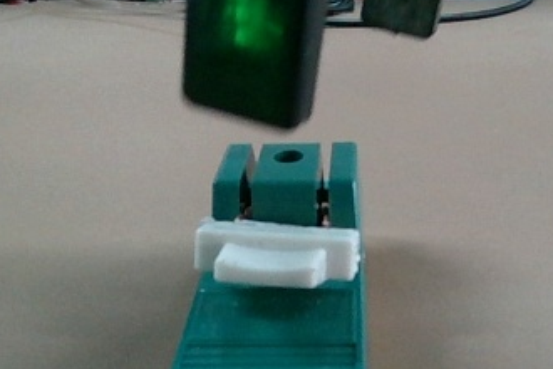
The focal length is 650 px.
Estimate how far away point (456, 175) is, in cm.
28.6
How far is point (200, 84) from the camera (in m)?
0.139
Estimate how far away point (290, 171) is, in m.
0.185
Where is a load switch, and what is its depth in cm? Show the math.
Pixel: (267, 363)
Edges: (177, 345), (365, 340)
Size in the image = √((365 - 177)² + (345 - 340)²) = 188 px
True size ≈ 4.3 cm
Depth = focal length × true size / size in the image = 650 × 4.3 / 188 = 14.9 cm
